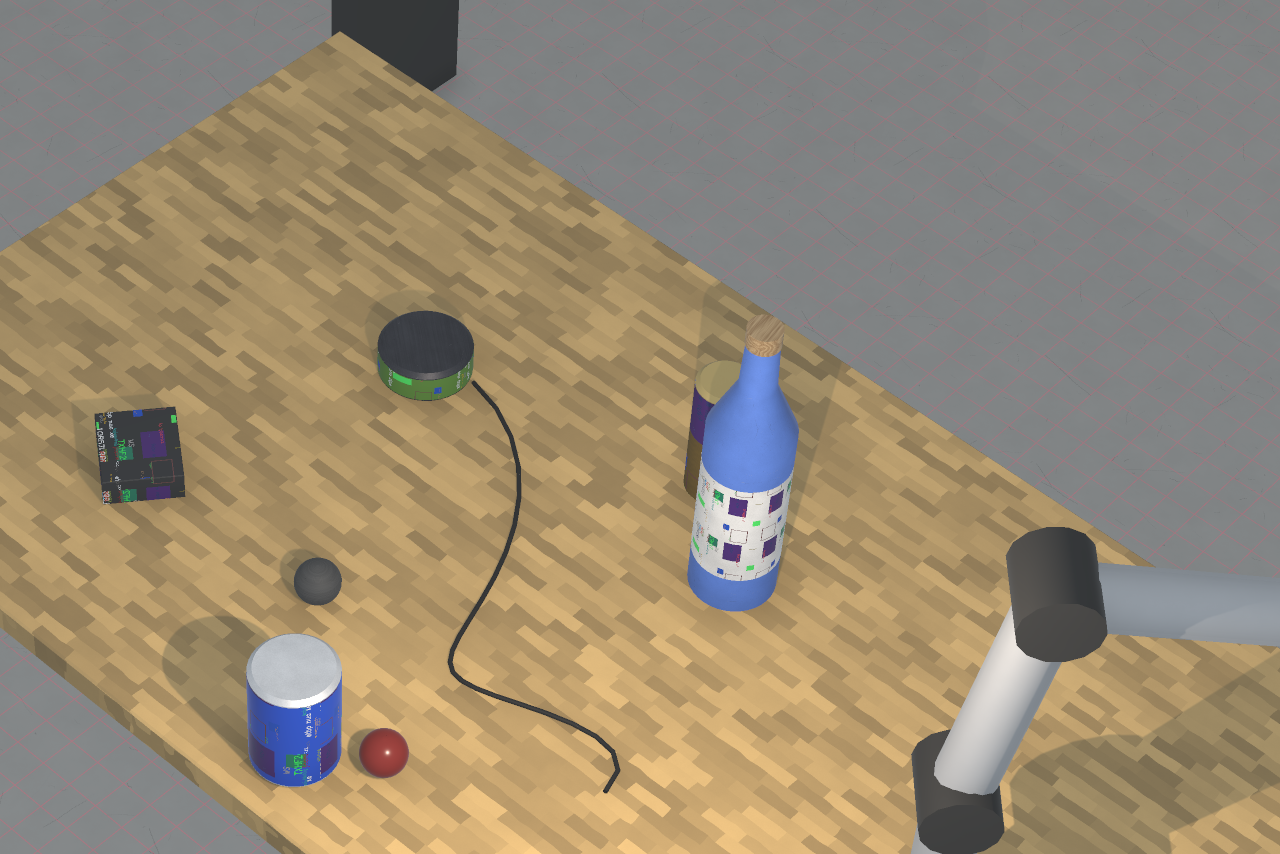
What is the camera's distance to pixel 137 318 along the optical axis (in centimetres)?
301.8

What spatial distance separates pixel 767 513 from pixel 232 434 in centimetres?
49.7

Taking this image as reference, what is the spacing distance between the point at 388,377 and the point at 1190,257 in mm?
1608

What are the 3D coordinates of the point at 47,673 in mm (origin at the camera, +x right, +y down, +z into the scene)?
(-649, 270, 3700)

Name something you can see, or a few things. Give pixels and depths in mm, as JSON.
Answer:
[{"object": "ball", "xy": [383, 753], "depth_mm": 2663}, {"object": "can", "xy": [294, 709], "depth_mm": 2601}]

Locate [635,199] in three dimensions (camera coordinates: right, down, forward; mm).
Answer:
(-6, -288, 4278)

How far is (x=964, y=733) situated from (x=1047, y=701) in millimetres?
383

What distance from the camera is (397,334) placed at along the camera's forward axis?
2977 millimetres

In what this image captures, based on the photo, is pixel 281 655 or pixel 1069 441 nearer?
pixel 281 655

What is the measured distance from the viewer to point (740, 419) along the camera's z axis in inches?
105.71

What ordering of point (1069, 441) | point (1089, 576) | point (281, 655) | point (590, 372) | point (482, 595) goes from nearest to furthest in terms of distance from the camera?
1. point (1089, 576)
2. point (281, 655)
3. point (482, 595)
4. point (590, 372)
5. point (1069, 441)

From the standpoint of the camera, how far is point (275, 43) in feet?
14.545

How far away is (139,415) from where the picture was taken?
290.0 centimetres

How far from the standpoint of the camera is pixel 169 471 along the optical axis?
112.56 inches

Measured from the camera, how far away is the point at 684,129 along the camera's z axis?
437.3 cm

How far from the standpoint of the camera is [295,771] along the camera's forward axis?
2659 mm

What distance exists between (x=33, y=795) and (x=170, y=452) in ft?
2.758

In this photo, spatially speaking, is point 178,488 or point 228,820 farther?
point 228,820
